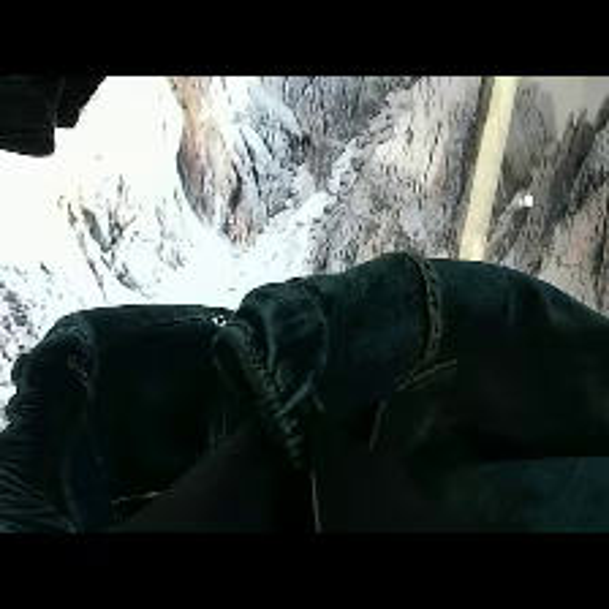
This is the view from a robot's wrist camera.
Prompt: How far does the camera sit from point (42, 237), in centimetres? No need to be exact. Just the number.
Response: 35

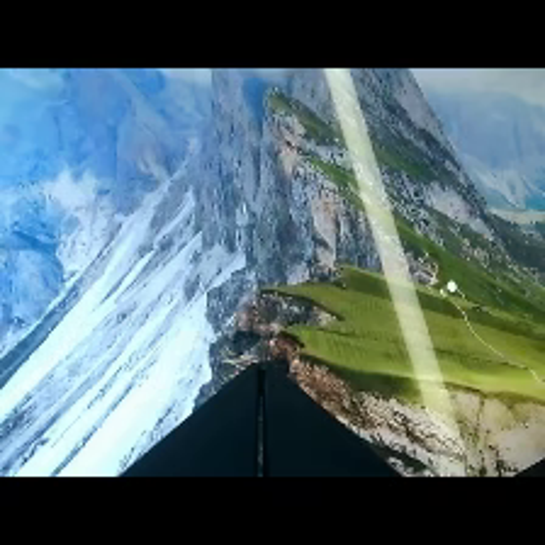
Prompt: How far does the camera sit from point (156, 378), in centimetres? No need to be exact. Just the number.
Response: 48

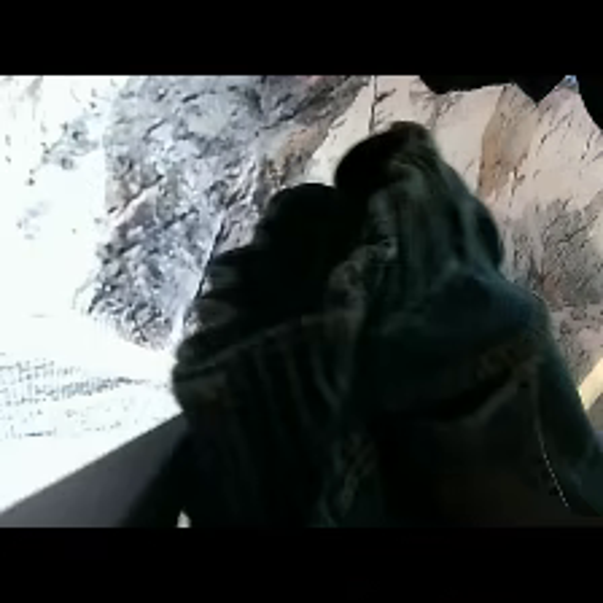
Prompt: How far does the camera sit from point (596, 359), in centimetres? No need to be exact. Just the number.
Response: 46

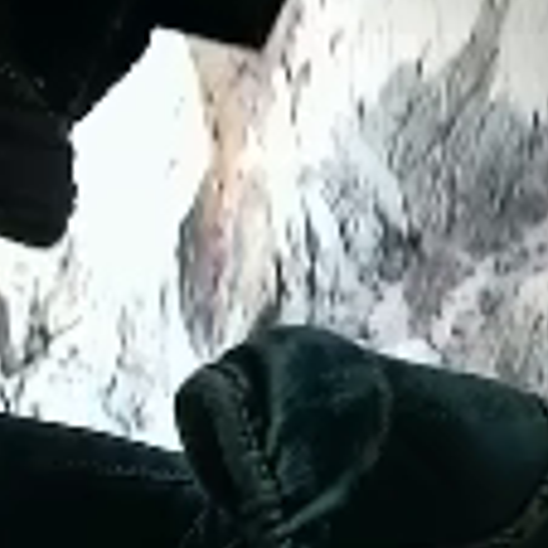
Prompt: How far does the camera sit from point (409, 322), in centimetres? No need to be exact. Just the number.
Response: 42

